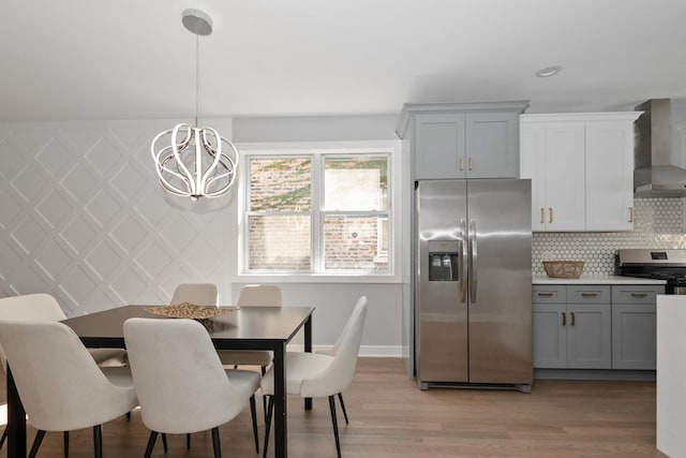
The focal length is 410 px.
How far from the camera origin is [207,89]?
3.47 m

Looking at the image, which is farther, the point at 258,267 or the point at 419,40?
the point at 258,267

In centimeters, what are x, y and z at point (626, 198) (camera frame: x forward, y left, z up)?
(364, -254, 27)

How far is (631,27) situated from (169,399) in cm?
325

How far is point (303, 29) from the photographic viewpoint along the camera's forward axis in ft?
8.25

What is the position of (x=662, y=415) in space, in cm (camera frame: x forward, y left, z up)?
(229, -181, -105)

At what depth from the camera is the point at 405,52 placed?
2785 millimetres

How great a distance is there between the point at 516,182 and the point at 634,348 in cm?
174

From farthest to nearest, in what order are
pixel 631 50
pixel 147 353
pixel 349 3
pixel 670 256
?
pixel 670 256 → pixel 631 50 → pixel 349 3 → pixel 147 353

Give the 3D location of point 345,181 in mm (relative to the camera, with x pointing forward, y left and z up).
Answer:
(4340, -29, 504)

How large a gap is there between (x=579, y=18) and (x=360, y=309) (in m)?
2.11

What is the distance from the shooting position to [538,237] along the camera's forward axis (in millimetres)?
4027

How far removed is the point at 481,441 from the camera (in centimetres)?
241

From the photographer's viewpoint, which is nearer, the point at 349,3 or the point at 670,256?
the point at 349,3

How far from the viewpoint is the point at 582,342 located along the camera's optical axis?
345 cm

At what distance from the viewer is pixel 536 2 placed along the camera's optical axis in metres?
2.22

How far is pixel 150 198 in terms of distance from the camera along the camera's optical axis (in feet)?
14.1

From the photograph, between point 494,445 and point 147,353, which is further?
point 494,445

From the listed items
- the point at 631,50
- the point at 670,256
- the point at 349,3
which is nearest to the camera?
the point at 349,3

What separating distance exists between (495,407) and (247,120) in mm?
3504

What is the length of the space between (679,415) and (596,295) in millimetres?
1383

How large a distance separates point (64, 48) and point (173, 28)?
0.90m

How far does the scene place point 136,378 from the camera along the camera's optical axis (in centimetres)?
174
